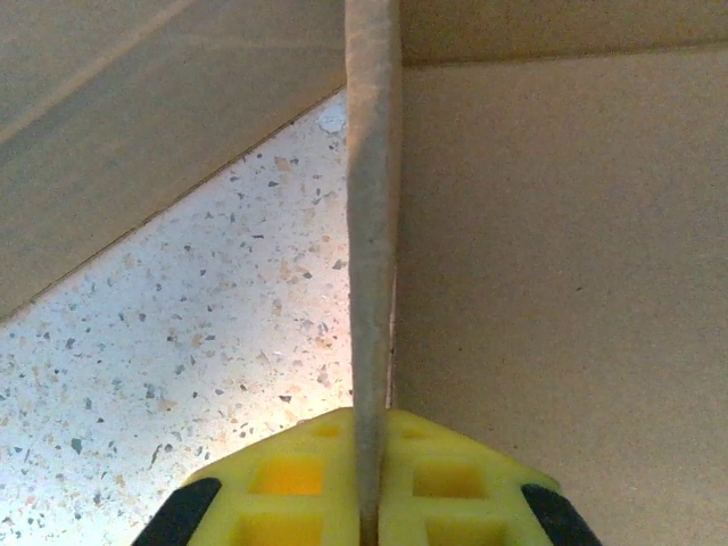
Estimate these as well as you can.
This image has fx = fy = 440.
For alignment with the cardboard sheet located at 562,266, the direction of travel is right.
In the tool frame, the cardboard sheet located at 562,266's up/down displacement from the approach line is 2.8 centimeters up.
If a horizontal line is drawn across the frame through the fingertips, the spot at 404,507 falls below it.
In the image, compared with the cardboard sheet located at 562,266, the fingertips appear lower.
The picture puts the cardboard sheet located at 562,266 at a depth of 10.0 centimeters.
